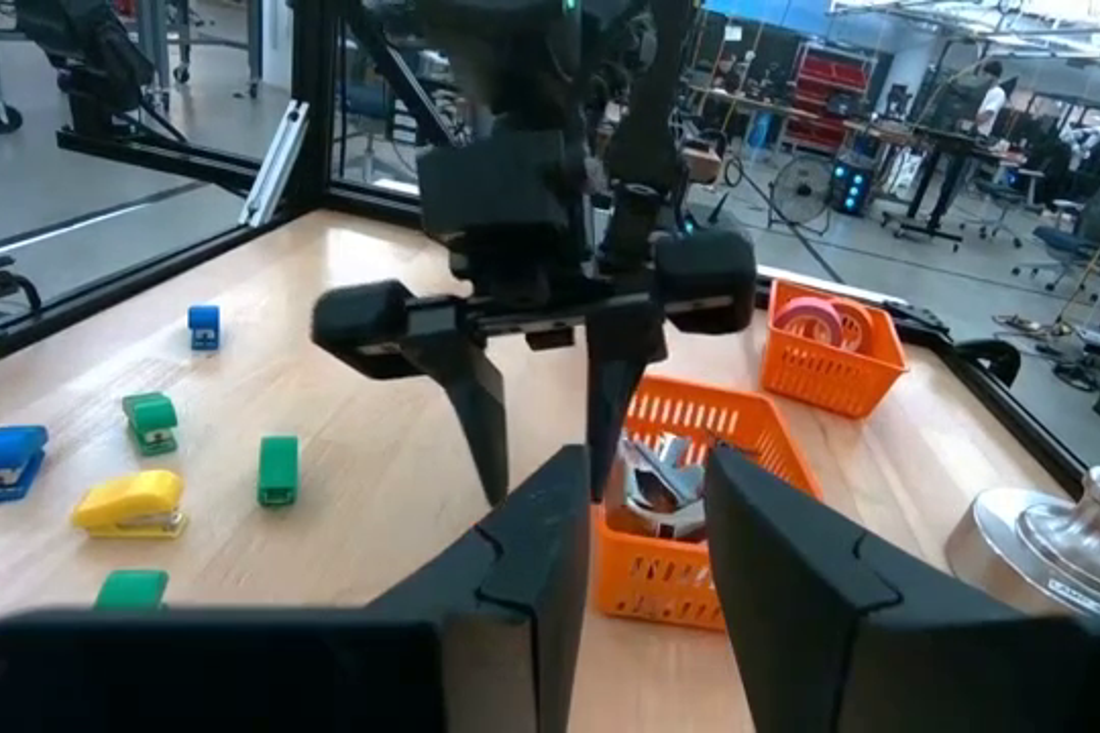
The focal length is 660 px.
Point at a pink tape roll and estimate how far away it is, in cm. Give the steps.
Pixel: (805, 316)
Endpoints: (782, 308), (840, 326)
Size in the image = √((840 − 782)² + (326 − 308)²) = 61 px
Actual size ≈ 5.4 cm
Distance from the camera = focal length × actual size ÷ size in the image = 660 × 5.4 ÷ 61 = 58.4 cm
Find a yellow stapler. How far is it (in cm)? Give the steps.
Pixel: (127, 508)
Endpoints: (80, 503), (178, 503)
Size in the image = 178 − 80 = 98 px
Actual size ≈ 3.8 cm
Distance from the camera = focal length × actual size ÷ size in the image = 660 × 3.8 ÷ 98 = 25.6 cm
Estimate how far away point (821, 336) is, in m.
0.586
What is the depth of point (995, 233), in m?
4.142
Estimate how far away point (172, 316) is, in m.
0.453
